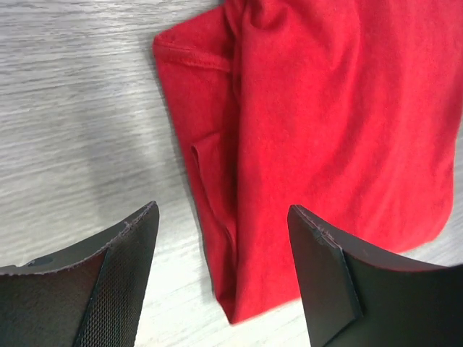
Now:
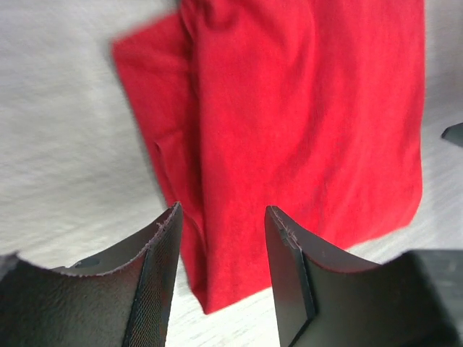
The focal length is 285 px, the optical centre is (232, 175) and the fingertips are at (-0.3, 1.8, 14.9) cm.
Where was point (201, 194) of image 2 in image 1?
[235, 200]
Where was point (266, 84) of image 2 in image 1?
[308, 90]
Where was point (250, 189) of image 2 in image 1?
[285, 198]
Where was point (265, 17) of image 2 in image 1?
[312, 19]
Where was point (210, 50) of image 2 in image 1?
[255, 51]
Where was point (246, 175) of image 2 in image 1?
[281, 183]
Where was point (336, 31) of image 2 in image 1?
[382, 36]
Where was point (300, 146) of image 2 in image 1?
[337, 155]
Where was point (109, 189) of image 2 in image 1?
[139, 191]
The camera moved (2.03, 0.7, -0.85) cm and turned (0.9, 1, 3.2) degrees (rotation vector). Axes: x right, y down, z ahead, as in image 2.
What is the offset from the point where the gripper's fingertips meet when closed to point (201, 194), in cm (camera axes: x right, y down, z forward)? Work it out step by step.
Match in image 1: (235, 200)
Lens distortion: small
With the camera's turn undone = (235, 200) rotated by (-0.9, -1, -3.2) degrees = (232, 204)
Shift in x = 232 − 201 = 31 px
Pixels from centre = 232 − 232 = 0 px
Depth = (focal length × move right − pixels from centre × move ahead) / shift = (285 × 2.03 − 0 × (-0.85)) / 31 = (578.55 − 0) / 31 = 578.55 / 31 = 18.7 cm
Right of the camera = (x − centre x) × depth / focal length = (201 − 232) × 18.7 / 285 = -2.0 cm
Down from the camera = (y − centre y) × depth / focal length = (194 − 175) × 18.7 / 285 = 1.2 cm
From the fingertips = (right, down, depth) − fingertips = (-2.0, 1.2, 18.7) − (-0.3, 1.8, 14.9) = (-1.7, -0.6, 3.8) cm
Would the fingertips close on that exact spot? no
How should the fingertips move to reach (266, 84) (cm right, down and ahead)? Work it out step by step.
Match in image 1: (308, 90)
Lens distortion: small
With the camera's turn undone = (308, 90) rotated by (-0.9, -1, -3.2) degrees = (298, 91)
Shift in x = 298 − 266 = 32 px
Pixels from centre = 298 − 232 = 66 px
Depth = (focal length × move right − pixels from centre × move ahead) / shift = (285 × 2.03 − 66 × (-0.85)) / 32 = (578.55 − (-56.1)) / 32 = 634.65 / 32 = 19.8 cm
Right of the camera = (x − centre x) × depth / focal length = (266 − 232) × 19.8 / 285 = 2.4 cm
Down from the camera = (y − centre y) × depth / focal length = (84 − 175) × 19.8 / 285 = -6.3 cm
From the fingertips = (right, down, depth) − fingertips = (2.4, -6.3, 19.8) − (-0.3, 1.8, 14.9) = (2.7, -8.1, 4.9) cm
Would the fingertips close on that exact spot? no
